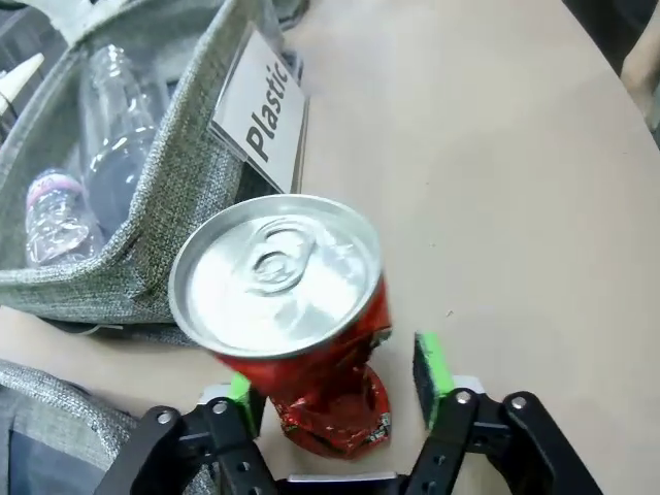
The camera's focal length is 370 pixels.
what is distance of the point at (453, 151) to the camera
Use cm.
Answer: ~24.8 cm
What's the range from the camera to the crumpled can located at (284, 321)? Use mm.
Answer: ~90 mm
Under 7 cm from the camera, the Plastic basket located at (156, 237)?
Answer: no
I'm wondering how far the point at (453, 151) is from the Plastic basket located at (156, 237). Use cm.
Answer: ~20.1 cm
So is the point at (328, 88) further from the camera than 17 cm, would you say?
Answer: yes
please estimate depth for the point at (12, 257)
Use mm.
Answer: ~235 mm
